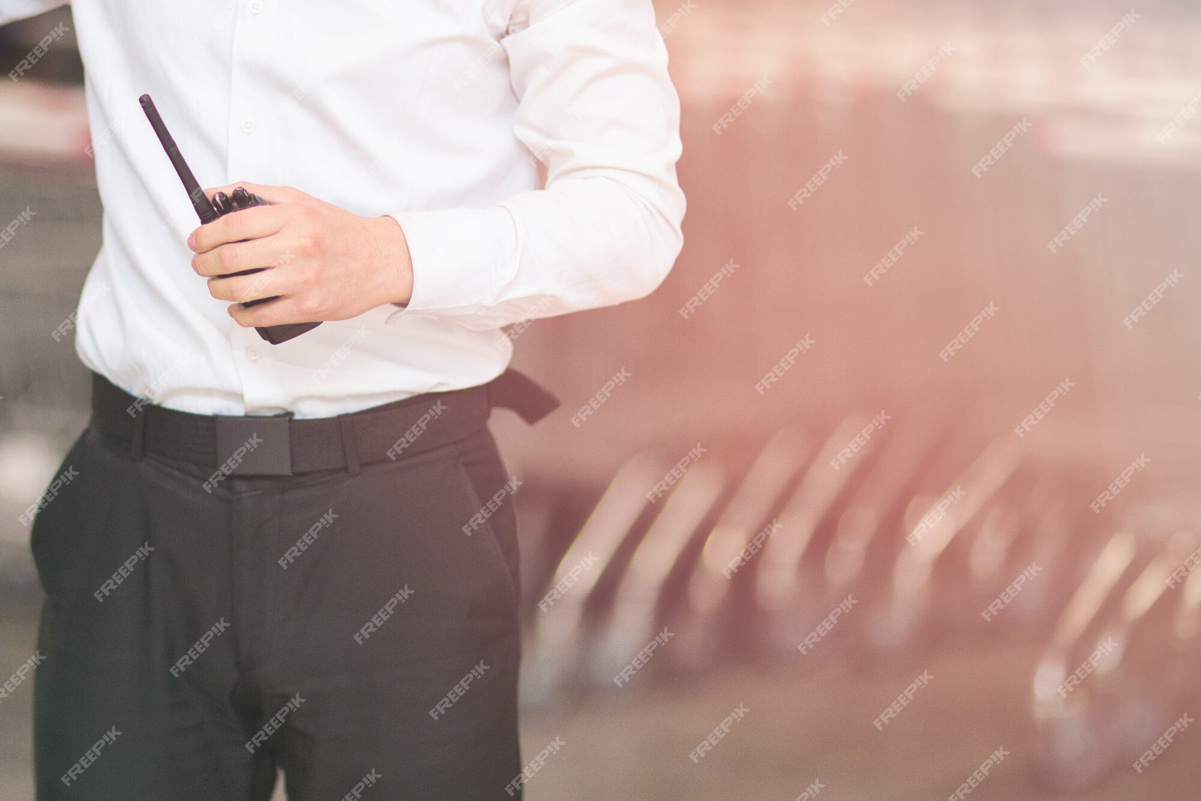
Determine whether pixel (166,35) is positioned at a distance of less than 200 centimeters from the camera.
[A] No
[B] Yes
B

Determine whether the radio antenna seen at (179,164) is positioned at a distance of less than 100 centimeters from the camera.
[A] Yes
[B] No
A

Determine whether the black belt seen at (311,435) is positioned at a distance of less than 70 centimeters from the camera.
[A] No
[B] Yes
A

Determine whether pixel (215,222) is positioned at a distance of less than 140 centimeters from the camera.
[A] No
[B] Yes
B

Determine whether the belt buckle seen at (254,445) is positioned at a distance of less than 200 centimeters from the camera.
[A] Yes
[B] No
A

